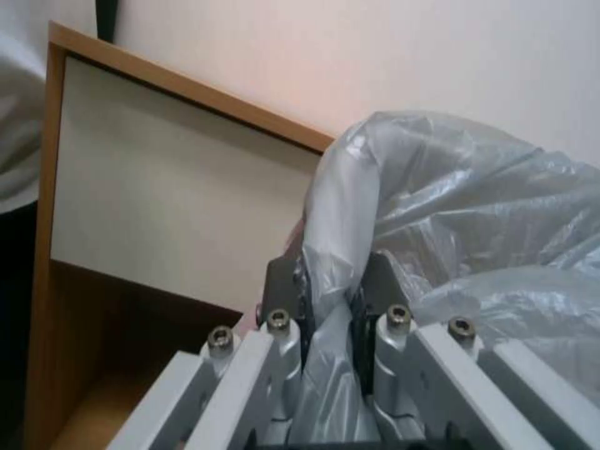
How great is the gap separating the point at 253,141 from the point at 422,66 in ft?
1.569

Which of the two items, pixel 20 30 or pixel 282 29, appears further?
pixel 282 29

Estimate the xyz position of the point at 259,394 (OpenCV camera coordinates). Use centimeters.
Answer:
(-1.1, 3.2, 7.8)

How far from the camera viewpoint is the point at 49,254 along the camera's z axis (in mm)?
299

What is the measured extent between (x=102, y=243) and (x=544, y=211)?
1.187 feet

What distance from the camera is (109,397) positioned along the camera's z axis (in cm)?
44.9

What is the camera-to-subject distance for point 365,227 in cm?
12.2

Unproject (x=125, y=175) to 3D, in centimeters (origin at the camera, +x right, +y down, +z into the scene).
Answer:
(-17.0, -3.9, 29.1)

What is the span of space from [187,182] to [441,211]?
23.4 cm

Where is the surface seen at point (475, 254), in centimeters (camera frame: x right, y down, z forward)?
(9.8, 1.1, 16.9)

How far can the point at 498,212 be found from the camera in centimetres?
16.4

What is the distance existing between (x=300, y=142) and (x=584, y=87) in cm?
73.4

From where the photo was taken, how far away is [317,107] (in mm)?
613

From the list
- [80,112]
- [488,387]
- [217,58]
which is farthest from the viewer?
[217,58]

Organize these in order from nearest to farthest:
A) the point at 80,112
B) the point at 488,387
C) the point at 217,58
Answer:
the point at 488,387 → the point at 80,112 → the point at 217,58

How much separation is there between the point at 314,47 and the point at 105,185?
436mm

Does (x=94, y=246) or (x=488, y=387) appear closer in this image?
(x=488, y=387)

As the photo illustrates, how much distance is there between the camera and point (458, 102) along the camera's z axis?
648 millimetres

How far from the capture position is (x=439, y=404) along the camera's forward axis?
7.7 cm

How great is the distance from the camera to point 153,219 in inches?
11.95

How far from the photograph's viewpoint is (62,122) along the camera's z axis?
27.3cm

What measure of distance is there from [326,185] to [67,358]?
0.411 m

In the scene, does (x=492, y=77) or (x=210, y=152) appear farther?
(x=492, y=77)
